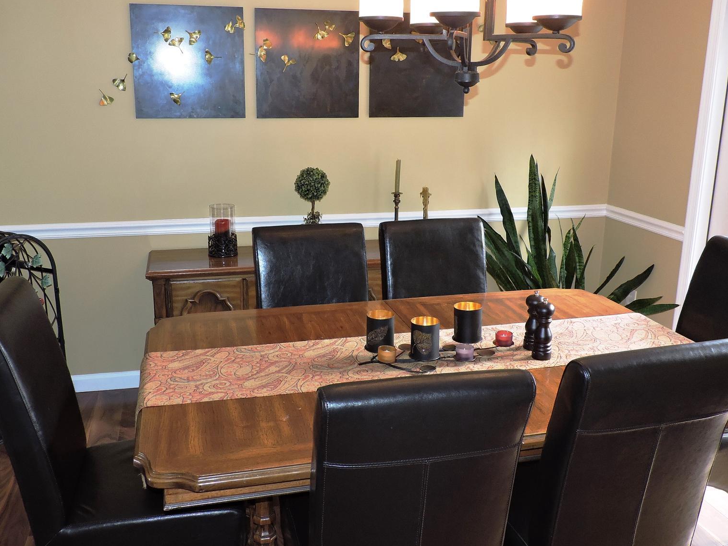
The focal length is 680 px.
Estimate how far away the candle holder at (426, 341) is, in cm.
199.6
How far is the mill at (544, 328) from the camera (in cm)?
199.7
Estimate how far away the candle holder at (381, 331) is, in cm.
205.1
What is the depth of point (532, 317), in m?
2.047
